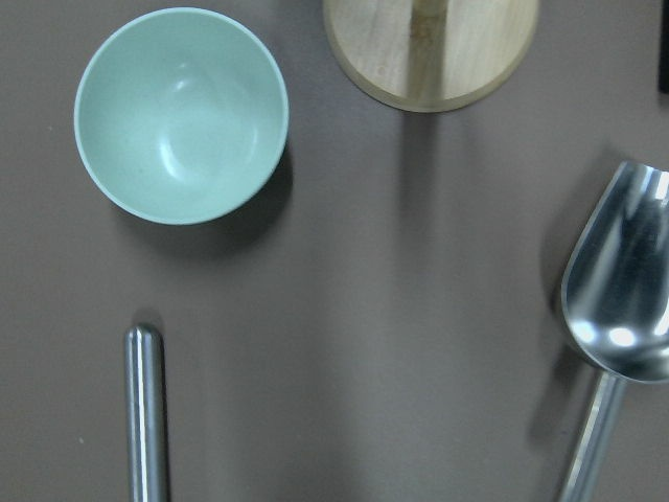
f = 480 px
- Is a steel scoop in the frame? Write 1 for yes and 0 for no.
- 1
- Straight-line distance, the surface at (226, 356) to the surface at (583, 140)?
- 296 mm.
